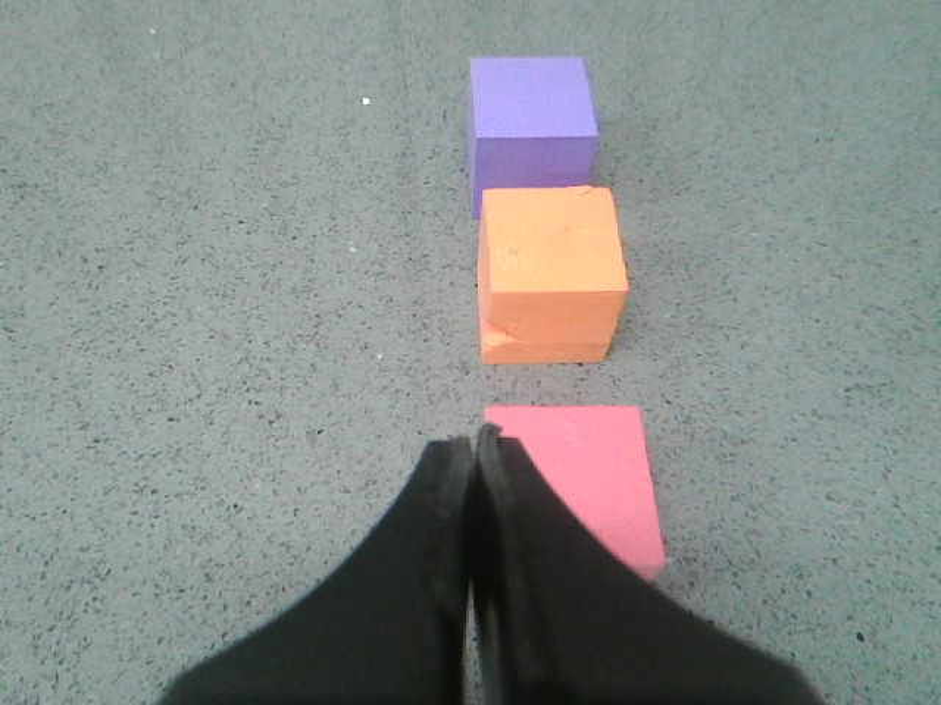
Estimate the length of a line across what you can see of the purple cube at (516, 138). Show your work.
Real span ~ 6.4 cm
Edges: (468, 138), (597, 138)
Apparent span = 597 - 468 = 129 px
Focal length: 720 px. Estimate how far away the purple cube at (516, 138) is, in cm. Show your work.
Depth = focal length * real span / apparent span = 720 * 6.4 / 129 = 35.7 cm
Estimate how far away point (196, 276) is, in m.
0.375
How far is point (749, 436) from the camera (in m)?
0.335
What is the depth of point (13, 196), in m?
0.401
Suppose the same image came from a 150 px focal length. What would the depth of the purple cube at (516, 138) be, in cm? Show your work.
Depth = focal length * real span / apparent span = 150 * 6.4 / 129 = 7.4 cm
